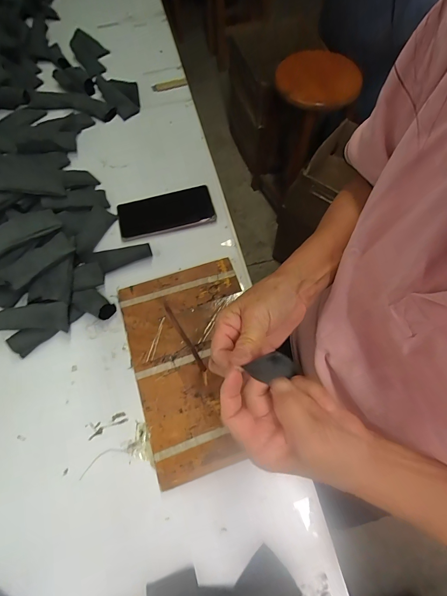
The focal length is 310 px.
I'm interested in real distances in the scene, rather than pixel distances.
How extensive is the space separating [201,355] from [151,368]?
0.225ft

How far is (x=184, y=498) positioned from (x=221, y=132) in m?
1.613

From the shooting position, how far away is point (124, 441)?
0.386m

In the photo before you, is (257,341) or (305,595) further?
(305,595)

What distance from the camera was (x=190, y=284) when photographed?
461 mm

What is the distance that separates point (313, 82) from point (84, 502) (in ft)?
3.875

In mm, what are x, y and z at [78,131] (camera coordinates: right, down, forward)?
(-283, -326, 594)

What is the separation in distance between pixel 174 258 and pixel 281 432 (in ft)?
1.121

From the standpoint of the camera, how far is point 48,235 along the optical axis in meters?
0.437

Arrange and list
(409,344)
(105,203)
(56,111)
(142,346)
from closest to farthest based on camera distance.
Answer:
(409,344), (142,346), (105,203), (56,111)

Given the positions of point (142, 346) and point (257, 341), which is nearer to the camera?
point (257, 341)

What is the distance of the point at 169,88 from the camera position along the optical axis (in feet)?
2.164

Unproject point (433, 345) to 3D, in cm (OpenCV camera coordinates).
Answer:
(15.0, 3.4, 22.2)

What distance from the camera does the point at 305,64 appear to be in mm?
975

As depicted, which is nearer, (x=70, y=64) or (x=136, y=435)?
(x=136, y=435)

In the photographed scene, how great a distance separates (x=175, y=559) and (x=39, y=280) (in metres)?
0.382

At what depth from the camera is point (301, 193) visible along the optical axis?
963mm

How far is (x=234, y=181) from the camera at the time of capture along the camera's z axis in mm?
1544

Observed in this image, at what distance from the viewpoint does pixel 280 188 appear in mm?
1505

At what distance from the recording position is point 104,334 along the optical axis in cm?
44.4

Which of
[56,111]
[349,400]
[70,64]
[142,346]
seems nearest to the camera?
[349,400]

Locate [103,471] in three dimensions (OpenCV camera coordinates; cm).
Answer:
(-14.8, 21.2, 37.4)

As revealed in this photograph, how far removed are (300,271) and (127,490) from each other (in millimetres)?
324
